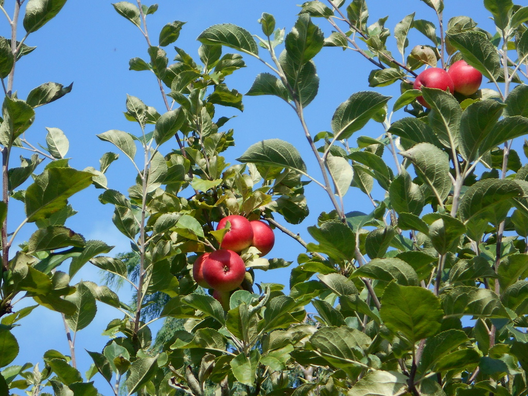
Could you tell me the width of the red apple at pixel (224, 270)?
0.07 m

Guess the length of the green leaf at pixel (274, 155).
0.09 m

